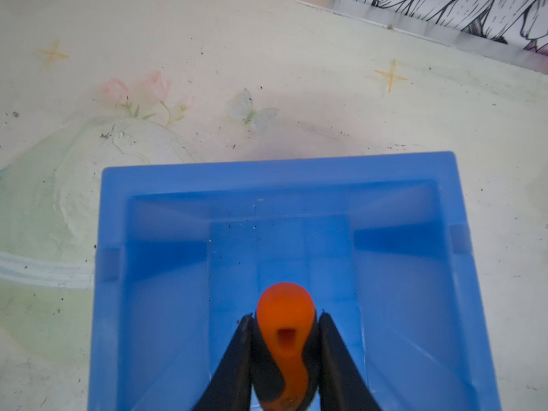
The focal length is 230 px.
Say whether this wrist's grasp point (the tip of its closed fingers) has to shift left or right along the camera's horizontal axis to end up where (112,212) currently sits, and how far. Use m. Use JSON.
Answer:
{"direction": "left", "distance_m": 0.070}

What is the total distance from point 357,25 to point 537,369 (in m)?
0.348

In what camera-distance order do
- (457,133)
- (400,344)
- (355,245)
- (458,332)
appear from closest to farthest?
1. (458,332)
2. (400,344)
3. (355,245)
4. (457,133)

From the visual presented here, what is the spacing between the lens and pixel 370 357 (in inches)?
6.98

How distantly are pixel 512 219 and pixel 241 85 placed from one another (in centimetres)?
29.0

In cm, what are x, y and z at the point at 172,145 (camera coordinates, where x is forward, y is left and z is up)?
(21.6, 9.2, 5.1)

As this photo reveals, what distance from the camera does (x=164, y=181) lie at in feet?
0.325

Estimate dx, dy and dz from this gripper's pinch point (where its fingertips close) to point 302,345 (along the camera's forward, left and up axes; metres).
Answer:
(-0.021, -0.004, 0.007)

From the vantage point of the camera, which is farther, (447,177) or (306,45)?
(306,45)

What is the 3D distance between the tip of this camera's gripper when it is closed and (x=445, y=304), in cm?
7.0

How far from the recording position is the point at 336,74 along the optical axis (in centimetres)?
23.0

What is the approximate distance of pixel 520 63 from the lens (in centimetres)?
24.3

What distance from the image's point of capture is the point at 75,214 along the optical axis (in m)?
0.208

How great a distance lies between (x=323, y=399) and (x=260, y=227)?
141 millimetres

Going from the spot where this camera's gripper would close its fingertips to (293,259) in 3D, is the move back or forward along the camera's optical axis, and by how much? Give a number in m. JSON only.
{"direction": "forward", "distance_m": 0.105}

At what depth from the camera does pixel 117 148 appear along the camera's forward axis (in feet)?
0.711

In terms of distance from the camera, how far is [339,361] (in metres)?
0.063

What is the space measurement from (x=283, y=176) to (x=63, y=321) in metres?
0.220

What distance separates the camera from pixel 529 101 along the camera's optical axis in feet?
0.746

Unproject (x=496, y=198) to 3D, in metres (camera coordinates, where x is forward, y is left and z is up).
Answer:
(0.211, -0.218, 0.007)

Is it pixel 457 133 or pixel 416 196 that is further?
pixel 457 133

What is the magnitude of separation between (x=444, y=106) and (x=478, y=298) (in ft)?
0.691

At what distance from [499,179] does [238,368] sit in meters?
0.285

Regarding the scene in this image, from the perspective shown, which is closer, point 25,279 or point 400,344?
point 400,344

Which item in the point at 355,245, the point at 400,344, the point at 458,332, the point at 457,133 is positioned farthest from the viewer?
the point at 457,133

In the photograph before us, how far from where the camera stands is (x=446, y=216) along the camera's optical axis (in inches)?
3.79

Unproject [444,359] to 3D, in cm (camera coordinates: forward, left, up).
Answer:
(9.9, -7.5, -6.3)
